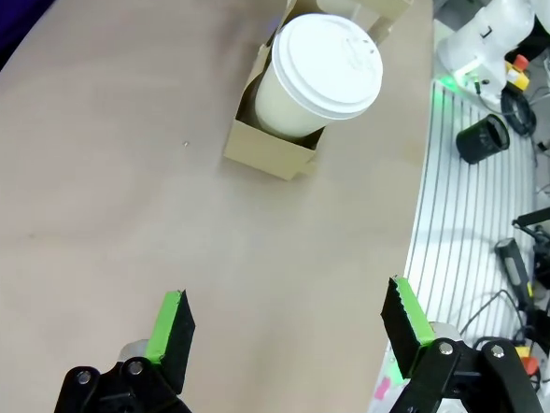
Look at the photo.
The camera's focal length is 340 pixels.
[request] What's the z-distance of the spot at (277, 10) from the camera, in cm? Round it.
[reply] Around 46 centimetres.
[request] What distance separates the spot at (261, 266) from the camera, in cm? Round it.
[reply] Somewhere near 37 centimetres.
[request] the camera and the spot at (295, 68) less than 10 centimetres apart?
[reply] nope
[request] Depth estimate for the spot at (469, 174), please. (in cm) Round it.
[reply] Looks like 67 centimetres.
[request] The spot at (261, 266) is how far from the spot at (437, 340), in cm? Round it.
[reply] Roughly 29 centimetres in a straight line.
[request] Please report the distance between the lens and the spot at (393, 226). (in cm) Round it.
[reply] Roughly 42 centimetres from the viewpoint.
